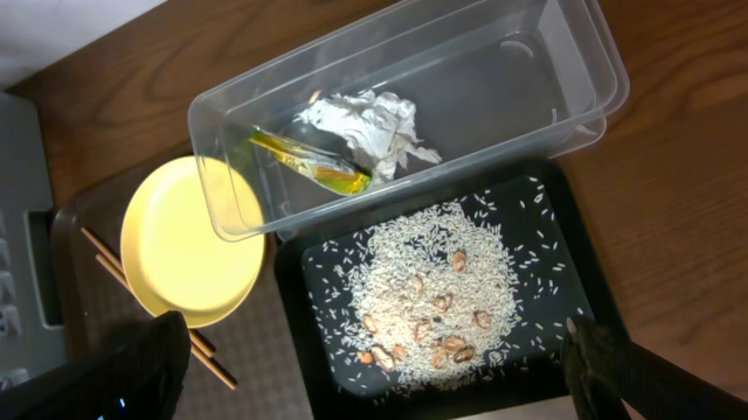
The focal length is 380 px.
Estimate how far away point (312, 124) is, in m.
0.393
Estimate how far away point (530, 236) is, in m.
0.340
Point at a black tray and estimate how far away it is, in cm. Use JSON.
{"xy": [531, 179], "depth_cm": 34.3}
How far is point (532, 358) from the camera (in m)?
0.331
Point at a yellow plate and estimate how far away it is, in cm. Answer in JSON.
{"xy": [191, 270], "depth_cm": 42.8}
